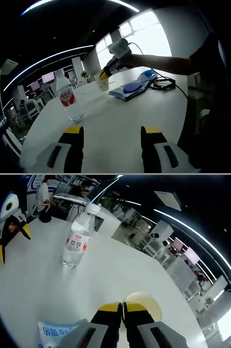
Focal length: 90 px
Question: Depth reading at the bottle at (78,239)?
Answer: roughly 17.0 cm

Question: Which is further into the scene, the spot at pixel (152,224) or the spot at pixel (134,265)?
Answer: the spot at pixel (152,224)

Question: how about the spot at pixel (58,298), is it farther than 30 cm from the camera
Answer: no

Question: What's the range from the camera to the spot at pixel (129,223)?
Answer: roughly 471.7 cm

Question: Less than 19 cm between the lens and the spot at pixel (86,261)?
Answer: no

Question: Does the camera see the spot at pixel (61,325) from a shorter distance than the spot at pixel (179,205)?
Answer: yes

